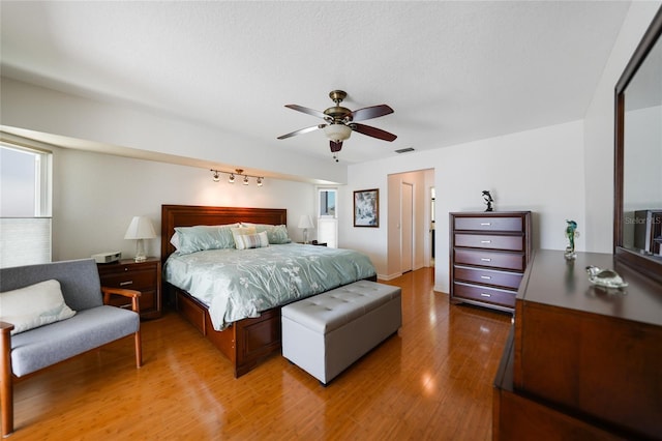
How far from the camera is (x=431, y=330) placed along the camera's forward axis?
2.85 metres

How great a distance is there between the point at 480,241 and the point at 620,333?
10.6 feet

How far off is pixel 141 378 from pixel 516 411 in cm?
261

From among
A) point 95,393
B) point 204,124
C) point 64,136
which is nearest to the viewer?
point 95,393

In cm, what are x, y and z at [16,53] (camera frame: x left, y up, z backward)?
(240, 127, -187)

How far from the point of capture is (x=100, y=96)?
2.50 meters

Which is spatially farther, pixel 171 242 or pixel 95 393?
pixel 171 242

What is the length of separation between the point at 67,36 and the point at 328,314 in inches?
107

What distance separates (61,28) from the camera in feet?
5.30

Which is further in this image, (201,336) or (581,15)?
(201,336)

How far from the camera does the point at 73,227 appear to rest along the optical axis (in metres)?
2.98

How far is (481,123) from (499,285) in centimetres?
215

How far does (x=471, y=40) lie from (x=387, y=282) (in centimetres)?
407

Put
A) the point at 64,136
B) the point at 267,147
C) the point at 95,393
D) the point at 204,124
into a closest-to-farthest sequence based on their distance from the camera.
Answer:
the point at 95,393 < the point at 64,136 < the point at 204,124 < the point at 267,147

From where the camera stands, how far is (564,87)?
2342mm

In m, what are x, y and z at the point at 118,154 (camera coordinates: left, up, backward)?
(2.76, 0.85, -3.18)

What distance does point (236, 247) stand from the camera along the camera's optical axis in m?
3.77

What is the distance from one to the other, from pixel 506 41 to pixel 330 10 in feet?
4.16

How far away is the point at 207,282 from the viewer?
7.80 feet

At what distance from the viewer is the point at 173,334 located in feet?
9.11

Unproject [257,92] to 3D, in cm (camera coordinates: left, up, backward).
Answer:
(73, 126, -241)

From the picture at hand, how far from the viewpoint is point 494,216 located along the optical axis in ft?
10.9

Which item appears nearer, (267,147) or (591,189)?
(591,189)
